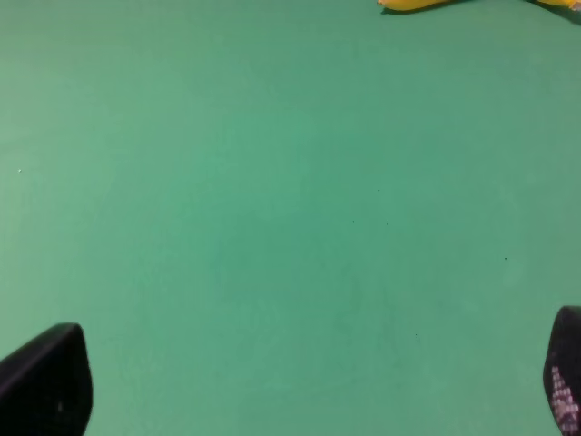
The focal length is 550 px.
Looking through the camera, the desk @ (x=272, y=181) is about 0.435 m away.
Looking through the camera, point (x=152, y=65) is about 0.508 m away.
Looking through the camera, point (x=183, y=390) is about 0.349 m away.
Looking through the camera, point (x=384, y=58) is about 0.507 m away.
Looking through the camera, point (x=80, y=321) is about 0.375 m away.
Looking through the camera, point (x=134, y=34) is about 0.532 m away.
